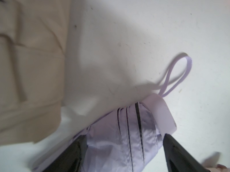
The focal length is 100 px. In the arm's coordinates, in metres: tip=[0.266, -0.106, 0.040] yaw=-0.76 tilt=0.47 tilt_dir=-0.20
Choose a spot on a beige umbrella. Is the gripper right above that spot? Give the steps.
Beige umbrella: at (23, 67)
Where the gripper would land: (115, 121)
Offset right in the picture ≈ -0.059 m
Offset up in the picture ≈ 0.068 m
Picture right, in the arm's axes = (cos(yaw), sin(yaw)) = (cos(-0.76), sin(-0.76)) = (0.725, -0.689)
Picture up, in the arm's axes = (-sin(yaw), cos(yaw)) = (0.689, 0.725)
Move = offset right · picture right + offset up · picture up = -0.059 · (0.725, -0.689) + 0.068 · (0.689, 0.725) = (0.004, 0.090) m
Goal = tip + move = (0.266, -0.106) + (0.004, 0.090) = (0.270, -0.016) m
Distance to move = √(0.004² + 0.090²) = 0.090 m
Lined up (within 0.02 m)? 0.090 ≥ 0.02, so no
